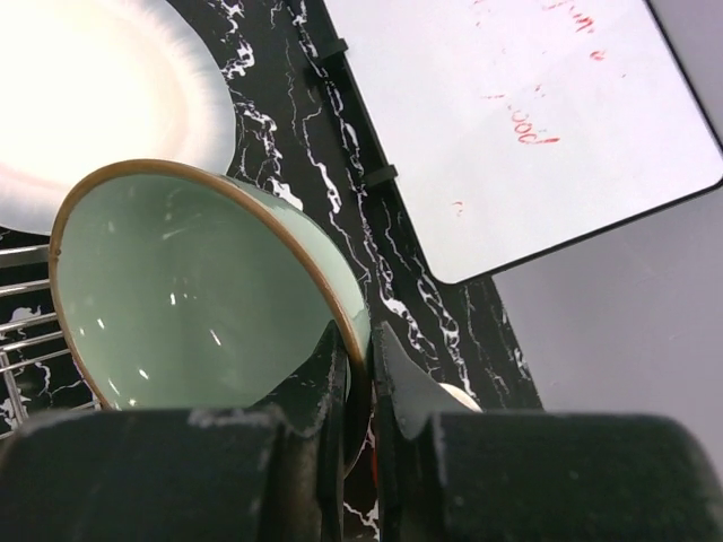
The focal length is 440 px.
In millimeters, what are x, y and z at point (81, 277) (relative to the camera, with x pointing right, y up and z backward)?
(-98, 0, -152)

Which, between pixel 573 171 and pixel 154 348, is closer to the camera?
pixel 154 348

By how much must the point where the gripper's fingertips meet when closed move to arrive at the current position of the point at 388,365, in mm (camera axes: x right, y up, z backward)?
(7, -2, 45)

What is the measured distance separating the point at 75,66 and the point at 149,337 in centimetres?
22.5

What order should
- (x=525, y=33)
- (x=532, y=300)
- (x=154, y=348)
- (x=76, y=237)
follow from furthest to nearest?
(x=532, y=300), (x=525, y=33), (x=154, y=348), (x=76, y=237)

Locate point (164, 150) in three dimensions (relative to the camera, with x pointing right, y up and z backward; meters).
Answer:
(-0.136, 0.085, -0.297)

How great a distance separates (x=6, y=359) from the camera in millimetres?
228

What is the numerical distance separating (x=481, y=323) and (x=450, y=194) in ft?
0.513

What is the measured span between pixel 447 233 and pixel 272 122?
0.634ft

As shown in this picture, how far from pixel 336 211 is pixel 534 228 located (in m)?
0.188

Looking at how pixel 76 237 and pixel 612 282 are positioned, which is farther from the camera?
pixel 612 282

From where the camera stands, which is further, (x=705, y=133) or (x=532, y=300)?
(x=532, y=300)

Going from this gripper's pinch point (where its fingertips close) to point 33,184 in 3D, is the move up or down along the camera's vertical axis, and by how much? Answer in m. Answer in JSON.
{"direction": "up", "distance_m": 0.069}

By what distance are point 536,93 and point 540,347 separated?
0.309 m

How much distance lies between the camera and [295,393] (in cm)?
8.7

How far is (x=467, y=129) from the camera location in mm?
435

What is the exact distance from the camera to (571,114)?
1.386ft

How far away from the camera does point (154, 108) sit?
30.5cm

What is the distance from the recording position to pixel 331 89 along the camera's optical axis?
468 millimetres

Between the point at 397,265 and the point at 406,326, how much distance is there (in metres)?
0.062

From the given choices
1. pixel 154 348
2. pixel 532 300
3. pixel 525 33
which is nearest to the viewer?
pixel 154 348

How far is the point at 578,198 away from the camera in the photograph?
414 millimetres

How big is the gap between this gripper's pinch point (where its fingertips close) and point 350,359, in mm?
32

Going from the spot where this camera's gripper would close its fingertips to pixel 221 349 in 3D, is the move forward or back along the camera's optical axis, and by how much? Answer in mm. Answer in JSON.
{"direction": "forward", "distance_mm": 22}

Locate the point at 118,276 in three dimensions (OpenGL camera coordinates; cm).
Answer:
(-8.8, 0.0, -15.7)

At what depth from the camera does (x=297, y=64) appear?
1.467ft

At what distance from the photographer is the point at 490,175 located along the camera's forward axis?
1.404 ft
